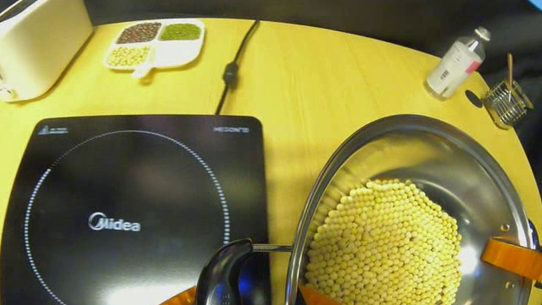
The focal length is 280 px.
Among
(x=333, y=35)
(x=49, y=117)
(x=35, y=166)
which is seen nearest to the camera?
(x=35, y=166)

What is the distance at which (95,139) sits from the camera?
8.90 inches

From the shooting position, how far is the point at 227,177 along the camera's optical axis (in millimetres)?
231

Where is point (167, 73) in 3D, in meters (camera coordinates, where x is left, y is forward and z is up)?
(0.144, 0.351, 0.130)

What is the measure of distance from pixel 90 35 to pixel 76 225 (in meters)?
0.425

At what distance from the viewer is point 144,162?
0.732 ft

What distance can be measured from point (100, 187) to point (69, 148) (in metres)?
0.066

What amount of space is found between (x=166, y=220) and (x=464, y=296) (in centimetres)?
30.3

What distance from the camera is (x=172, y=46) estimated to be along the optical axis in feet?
1.208

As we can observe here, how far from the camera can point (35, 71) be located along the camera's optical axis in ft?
0.836

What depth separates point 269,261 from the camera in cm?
19.5

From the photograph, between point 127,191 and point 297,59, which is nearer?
point 127,191

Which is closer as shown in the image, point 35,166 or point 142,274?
point 142,274

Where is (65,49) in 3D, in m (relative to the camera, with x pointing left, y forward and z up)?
(0.320, 0.311, 0.200)

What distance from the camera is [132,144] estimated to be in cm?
23.1

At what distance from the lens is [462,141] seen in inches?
7.76

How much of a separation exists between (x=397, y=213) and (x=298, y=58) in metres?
0.307
